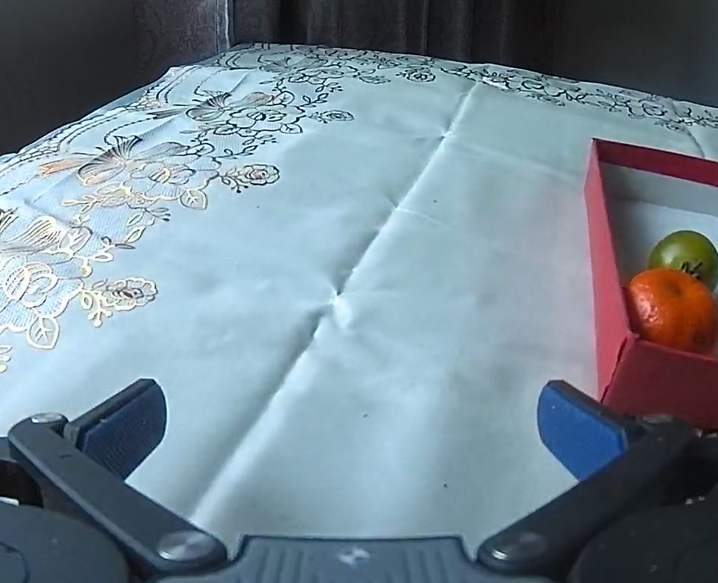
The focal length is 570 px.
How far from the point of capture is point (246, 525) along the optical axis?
14.6cm

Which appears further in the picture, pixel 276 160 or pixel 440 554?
pixel 276 160

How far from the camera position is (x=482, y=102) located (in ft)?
1.413

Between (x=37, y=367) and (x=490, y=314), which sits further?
(x=490, y=314)

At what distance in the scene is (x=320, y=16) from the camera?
65.1 cm

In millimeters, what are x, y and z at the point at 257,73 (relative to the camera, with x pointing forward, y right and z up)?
(480, -92, 197)

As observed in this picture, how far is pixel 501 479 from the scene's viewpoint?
0.526ft

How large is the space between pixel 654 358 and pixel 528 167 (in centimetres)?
20.4

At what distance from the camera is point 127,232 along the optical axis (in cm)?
26.6

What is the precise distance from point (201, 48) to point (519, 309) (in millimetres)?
570

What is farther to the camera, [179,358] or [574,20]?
[574,20]

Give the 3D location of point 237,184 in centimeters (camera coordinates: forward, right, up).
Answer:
(30.9, -6.9, 6.0)

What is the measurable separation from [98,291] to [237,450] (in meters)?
0.108

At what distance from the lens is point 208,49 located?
630 mm

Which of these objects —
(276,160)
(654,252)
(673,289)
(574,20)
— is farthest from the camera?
(574,20)

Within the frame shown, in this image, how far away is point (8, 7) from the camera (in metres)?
0.546

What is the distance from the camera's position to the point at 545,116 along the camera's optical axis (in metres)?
0.415

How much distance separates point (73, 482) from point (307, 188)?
248mm

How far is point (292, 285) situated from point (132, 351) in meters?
0.072

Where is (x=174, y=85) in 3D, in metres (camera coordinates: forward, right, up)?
(0.475, -0.170, 0.188)

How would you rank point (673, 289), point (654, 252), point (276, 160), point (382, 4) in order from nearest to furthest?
point (673, 289) → point (654, 252) → point (276, 160) → point (382, 4)

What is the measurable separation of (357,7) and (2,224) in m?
0.603

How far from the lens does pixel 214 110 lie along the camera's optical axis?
418 mm
